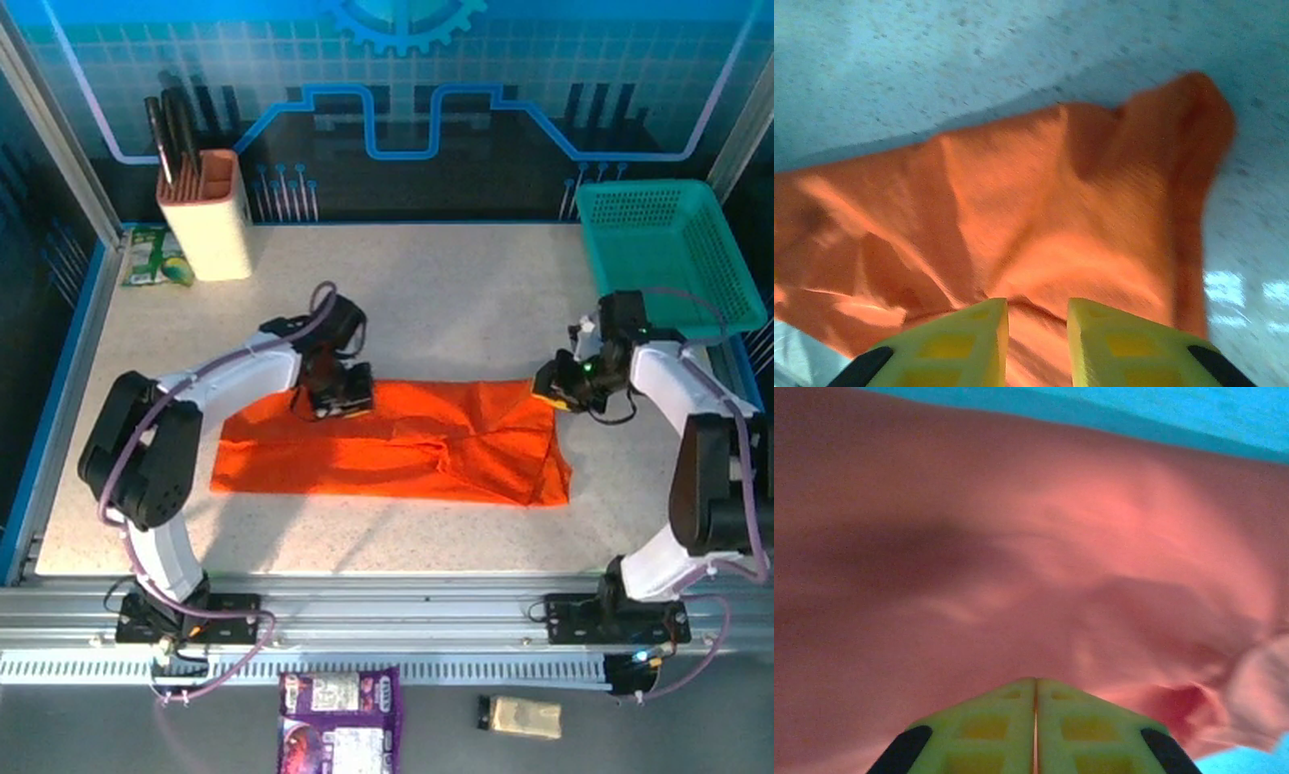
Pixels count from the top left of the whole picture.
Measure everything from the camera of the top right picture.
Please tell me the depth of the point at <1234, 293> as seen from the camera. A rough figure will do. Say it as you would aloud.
thirteen centimetres

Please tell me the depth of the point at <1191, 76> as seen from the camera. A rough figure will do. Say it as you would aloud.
eleven centimetres

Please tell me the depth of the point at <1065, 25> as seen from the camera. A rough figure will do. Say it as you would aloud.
thirteen centimetres

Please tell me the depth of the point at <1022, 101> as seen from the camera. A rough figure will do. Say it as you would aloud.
sixteen centimetres

